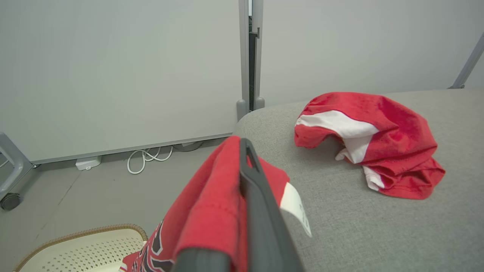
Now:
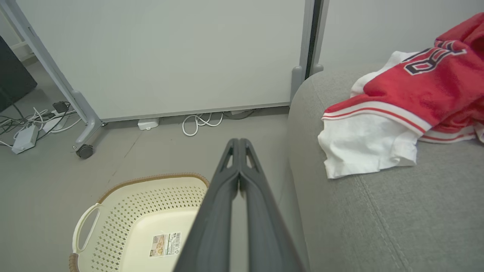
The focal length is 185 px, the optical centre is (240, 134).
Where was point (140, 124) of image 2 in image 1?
[78, 164]
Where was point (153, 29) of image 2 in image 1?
[87, 68]
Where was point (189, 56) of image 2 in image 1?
[129, 93]
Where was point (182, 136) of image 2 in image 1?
[127, 175]
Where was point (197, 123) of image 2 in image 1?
[144, 158]
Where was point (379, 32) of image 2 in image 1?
[308, 69]
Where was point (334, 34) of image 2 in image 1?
[270, 72]
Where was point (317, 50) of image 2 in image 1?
[257, 85]
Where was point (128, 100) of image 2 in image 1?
[62, 139]
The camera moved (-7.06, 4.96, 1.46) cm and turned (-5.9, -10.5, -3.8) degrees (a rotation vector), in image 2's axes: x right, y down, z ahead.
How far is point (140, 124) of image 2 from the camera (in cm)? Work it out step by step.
In image 1: (78, 164)
Lens distortion: too large to triangulate
Depth ≈ 88.7 cm
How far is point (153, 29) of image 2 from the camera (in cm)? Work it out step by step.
In image 1: (87, 68)
Lens distortion: too large to triangulate
Depth ≈ 61.7 cm
